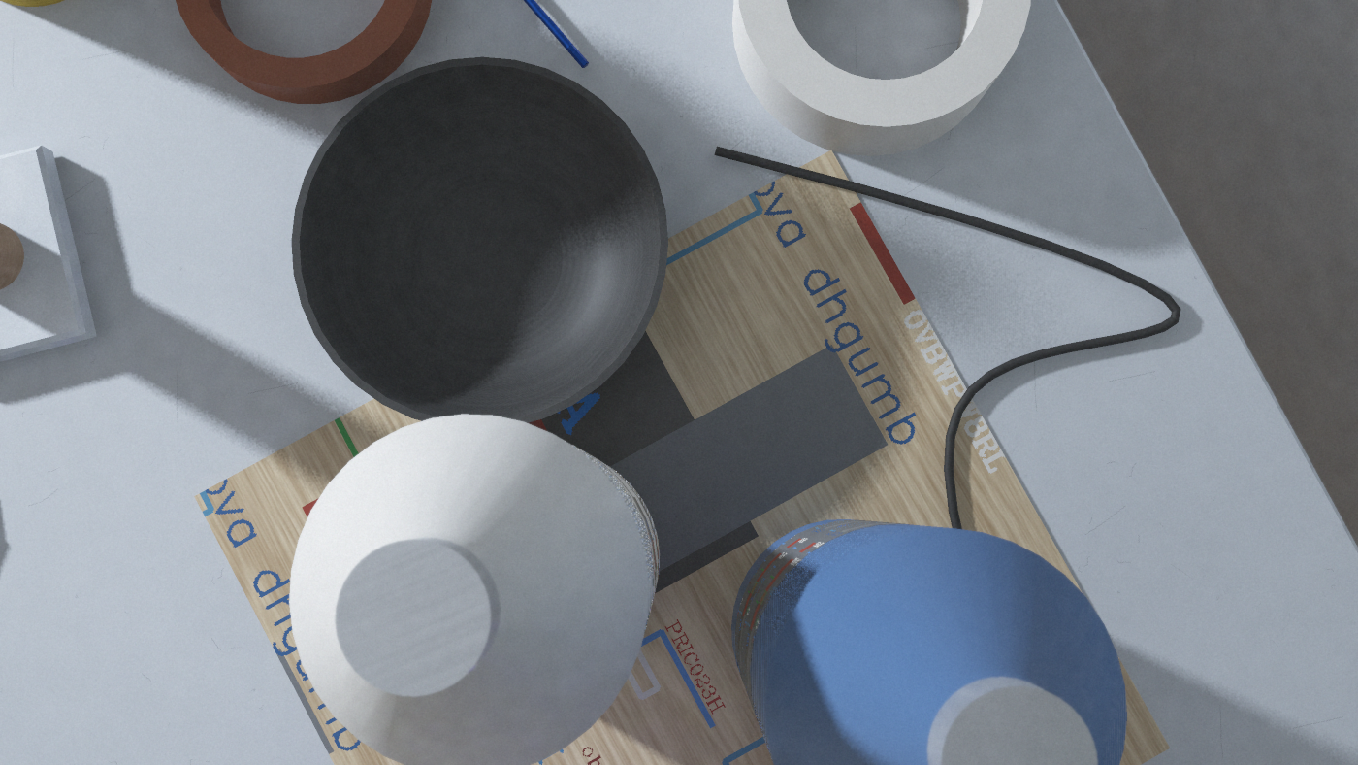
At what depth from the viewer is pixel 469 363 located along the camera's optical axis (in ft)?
1.962

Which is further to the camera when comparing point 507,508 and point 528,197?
point 528,197

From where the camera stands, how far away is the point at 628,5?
619 millimetres

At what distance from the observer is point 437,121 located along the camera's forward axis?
59.4cm

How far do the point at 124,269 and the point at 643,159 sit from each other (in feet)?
0.720

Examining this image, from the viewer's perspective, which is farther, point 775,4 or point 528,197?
point 528,197

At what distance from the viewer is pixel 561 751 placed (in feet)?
1.947

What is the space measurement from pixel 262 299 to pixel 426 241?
7.1 cm

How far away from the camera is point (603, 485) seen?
1.204 feet

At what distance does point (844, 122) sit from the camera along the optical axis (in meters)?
0.570

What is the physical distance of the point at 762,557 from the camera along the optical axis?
577 millimetres

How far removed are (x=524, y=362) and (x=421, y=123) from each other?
102mm

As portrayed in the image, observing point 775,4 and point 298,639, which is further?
point 775,4

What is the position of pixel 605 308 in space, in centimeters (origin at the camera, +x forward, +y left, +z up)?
(59.5, 2.9, 2.9)

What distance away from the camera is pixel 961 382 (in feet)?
1.987

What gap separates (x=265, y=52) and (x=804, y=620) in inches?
14.85

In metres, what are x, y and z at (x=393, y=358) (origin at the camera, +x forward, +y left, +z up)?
(0.588, 0.112, 0.009)
